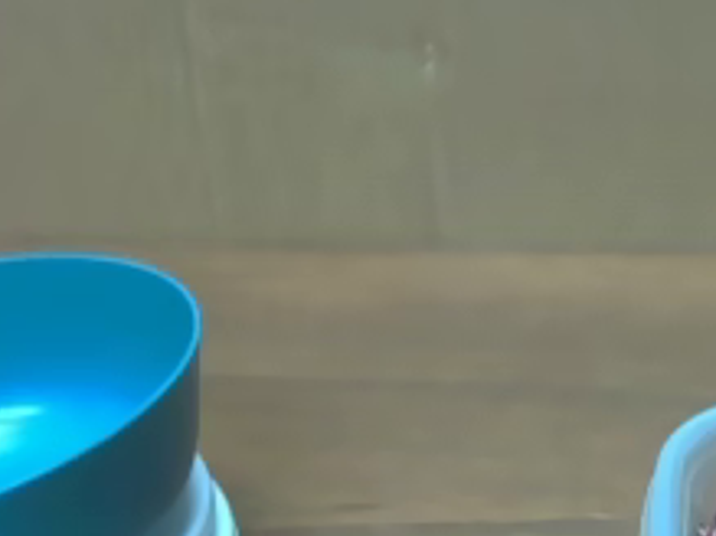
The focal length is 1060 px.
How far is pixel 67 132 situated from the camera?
2.332ft

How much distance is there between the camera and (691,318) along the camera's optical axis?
53.9cm

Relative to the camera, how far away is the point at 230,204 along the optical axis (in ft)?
2.277

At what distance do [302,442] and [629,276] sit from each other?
0.226 metres

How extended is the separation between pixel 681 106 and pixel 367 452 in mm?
272

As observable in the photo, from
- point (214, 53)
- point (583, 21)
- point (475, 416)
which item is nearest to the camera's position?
point (475, 416)

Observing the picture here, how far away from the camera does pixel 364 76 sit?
2.074 ft

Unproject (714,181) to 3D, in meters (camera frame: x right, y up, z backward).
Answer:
(0.205, 0.050, -0.589)

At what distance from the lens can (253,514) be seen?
1.419ft

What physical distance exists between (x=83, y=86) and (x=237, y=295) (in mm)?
175

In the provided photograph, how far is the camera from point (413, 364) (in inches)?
20.88

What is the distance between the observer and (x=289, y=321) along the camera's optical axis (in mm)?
590

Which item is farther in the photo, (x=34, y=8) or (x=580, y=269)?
(x=34, y=8)

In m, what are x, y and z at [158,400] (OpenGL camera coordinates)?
(-0.056, -0.038, -0.317)

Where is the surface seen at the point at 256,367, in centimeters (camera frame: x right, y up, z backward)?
(-4.9, -5.0, -54.6)

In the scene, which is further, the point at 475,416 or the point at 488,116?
the point at 488,116

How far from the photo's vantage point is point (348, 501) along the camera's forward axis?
431mm

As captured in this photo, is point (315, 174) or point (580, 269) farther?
point (315, 174)

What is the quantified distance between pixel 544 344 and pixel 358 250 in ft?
0.579

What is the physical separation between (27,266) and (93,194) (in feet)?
1.029

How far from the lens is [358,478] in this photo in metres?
0.447

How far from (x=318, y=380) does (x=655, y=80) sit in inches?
9.82

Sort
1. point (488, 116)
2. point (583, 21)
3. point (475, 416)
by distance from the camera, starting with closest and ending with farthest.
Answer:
point (475, 416)
point (583, 21)
point (488, 116)
